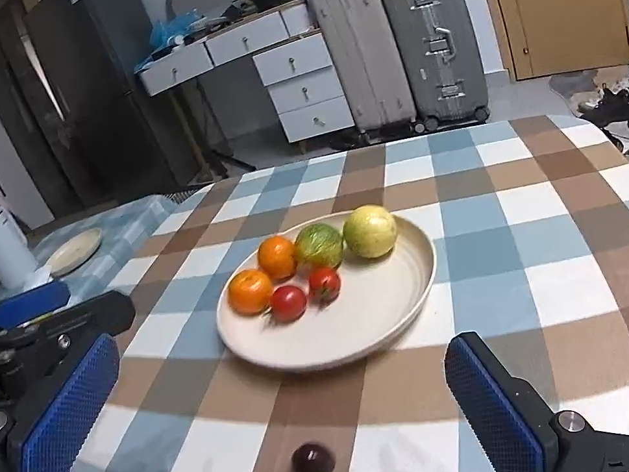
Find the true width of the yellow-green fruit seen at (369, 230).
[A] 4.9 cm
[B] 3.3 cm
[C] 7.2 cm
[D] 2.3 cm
A
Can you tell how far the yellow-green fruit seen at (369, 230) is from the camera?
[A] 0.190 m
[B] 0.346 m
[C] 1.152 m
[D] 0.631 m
B
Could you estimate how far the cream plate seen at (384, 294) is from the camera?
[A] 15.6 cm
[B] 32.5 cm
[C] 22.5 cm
B
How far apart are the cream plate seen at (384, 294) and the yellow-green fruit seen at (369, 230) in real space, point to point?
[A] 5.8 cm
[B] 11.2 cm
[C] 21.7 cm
A
